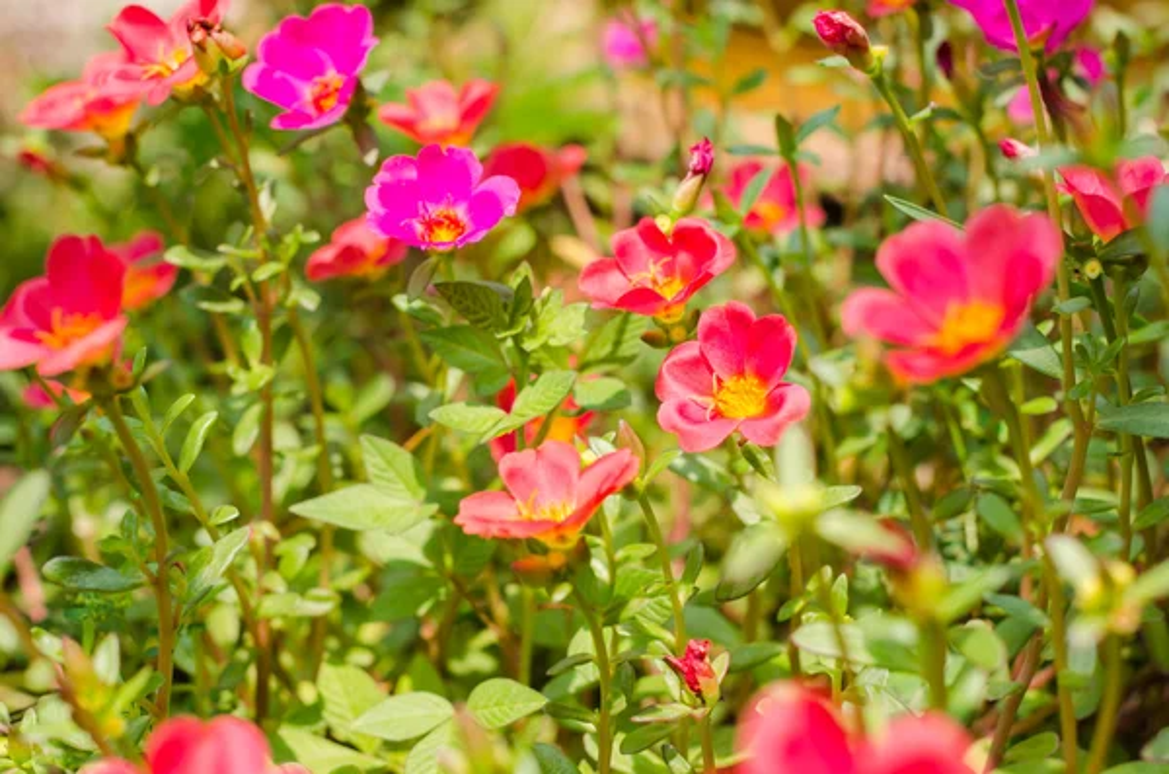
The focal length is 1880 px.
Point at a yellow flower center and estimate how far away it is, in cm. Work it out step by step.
Position in the image: (967, 326)
Opposite edges: (930, 344), (1002, 309)
Size in pixels = √((1002 - 930)² + (344 - 309)²) = 80 px
Real size ≈ 1.1 cm
Distance = focal length · real size / size in pixels = 1880 · 1.1 / 80 = 25.9 cm
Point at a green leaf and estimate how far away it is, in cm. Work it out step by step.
Position in the image: (365, 509)
Opposite edges: (291, 507), (433, 511)
Size in pixels = √((433 - 291)² + (511 - 507)²) = 142 px
Real size ≈ 2.7 cm
Distance = focal length · real size / size in pixels = 1880 · 2.7 / 142 = 35.7 cm
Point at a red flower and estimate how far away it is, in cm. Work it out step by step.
Position in the image: (546, 494)
Opposite edges: (456, 523), (636, 464)
Size in pixels = √((636 - 456)² + (523 - 464)²) = 189 px
Real size ≈ 3.0 cm
Distance = focal length · real size / size in pixels = 1880 · 3.0 / 189 = 29.8 cm
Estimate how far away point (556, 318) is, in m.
0.333
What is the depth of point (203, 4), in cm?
34.5
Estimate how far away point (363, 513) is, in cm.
35.0
